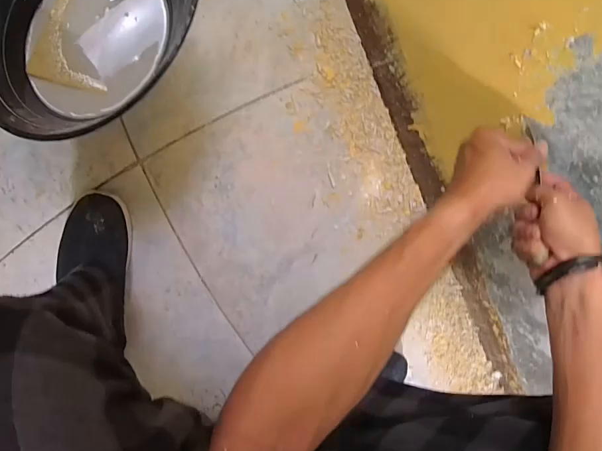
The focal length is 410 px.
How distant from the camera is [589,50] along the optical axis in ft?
0.864

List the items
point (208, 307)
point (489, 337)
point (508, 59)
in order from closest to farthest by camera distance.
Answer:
point (508, 59), point (208, 307), point (489, 337)

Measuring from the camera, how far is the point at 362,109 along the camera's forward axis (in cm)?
61.2

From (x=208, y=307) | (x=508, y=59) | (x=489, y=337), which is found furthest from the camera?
(x=489, y=337)

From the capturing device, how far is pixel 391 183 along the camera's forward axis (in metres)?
0.646

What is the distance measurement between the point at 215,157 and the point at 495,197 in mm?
384

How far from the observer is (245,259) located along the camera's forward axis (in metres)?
0.592

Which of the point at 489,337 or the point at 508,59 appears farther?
the point at 489,337

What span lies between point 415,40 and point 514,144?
217 millimetres

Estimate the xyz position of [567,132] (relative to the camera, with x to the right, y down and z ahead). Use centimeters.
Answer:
(25.7, -9.4, 33.2)

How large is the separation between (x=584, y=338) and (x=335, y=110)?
1.527ft

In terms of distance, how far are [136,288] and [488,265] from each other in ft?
1.756

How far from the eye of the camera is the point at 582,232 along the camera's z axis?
0.862ft

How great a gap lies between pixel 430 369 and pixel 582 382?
0.503m

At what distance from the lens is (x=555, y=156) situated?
14.29 inches

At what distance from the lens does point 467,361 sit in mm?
762

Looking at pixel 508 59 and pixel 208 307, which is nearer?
pixel 508 59

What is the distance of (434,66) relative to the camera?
47.4 centimetres

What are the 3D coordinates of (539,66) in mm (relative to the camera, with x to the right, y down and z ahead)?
(220, -157, 322)

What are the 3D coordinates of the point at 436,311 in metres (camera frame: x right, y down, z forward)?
(0.244, 0.162, 0.713)

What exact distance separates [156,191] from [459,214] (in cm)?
40.2

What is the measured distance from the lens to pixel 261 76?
1.826 feet
